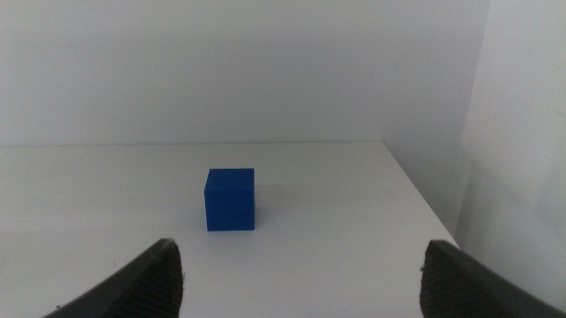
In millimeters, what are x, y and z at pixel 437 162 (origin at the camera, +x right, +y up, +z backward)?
(275, -2, -689)

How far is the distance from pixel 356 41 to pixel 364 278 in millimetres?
377

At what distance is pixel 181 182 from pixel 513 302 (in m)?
0.482

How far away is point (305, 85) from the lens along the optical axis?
62.4 cm

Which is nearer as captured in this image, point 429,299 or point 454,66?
point 429,299

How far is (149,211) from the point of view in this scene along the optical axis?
1.517 feet

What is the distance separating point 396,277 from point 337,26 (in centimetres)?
38.2

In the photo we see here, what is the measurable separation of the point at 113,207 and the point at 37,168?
18.3cm

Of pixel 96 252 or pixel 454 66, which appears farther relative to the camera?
pixel 454 66

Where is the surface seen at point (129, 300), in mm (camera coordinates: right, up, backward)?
(-30, -29, -83)

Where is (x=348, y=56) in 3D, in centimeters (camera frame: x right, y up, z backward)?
(10.9, 16.0, -60.9)

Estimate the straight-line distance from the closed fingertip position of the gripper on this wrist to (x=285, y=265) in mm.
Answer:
264

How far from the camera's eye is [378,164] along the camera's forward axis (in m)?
0.582

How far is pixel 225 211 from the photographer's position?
1.355 ft

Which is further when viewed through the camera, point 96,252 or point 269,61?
point 269,61

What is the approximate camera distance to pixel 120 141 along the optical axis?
65.1cm

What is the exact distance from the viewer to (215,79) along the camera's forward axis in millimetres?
615

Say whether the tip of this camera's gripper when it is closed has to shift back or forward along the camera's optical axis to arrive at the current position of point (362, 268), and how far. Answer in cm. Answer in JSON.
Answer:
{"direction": "forward", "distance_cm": 25.1}

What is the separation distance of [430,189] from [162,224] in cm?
48.0

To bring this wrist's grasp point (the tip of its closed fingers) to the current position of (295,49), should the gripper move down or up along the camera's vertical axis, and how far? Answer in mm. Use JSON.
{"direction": "up", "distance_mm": 199}

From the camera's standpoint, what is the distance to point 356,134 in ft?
2.171

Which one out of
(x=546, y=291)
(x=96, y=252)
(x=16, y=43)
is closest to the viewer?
(x=96, y=252)

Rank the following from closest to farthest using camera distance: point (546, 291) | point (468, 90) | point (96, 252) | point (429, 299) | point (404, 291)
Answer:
1. point (429, 299)
2. point (404, 291)
3. point (96, 252)
4. point (546, 291)
5. point (468, 90)

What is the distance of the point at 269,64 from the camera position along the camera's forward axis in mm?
609

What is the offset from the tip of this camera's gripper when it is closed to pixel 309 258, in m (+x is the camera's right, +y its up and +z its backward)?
(0.023, -0.062, -0.266)

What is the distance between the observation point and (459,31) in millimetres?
603

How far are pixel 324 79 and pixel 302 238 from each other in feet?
0.978
